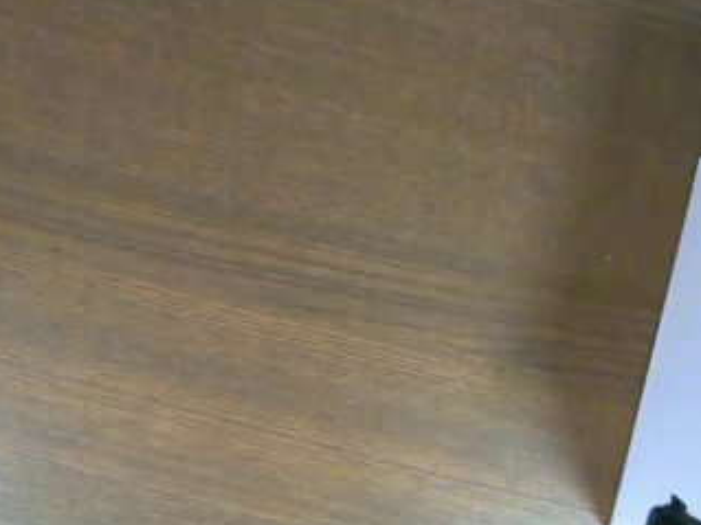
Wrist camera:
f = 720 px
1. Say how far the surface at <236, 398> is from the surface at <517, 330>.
approx. 5.5 in
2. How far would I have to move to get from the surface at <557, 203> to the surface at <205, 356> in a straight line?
approx. 7.3 in
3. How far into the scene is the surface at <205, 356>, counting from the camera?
approx. 13.2 in
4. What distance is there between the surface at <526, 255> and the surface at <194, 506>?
approx. 7.9 in
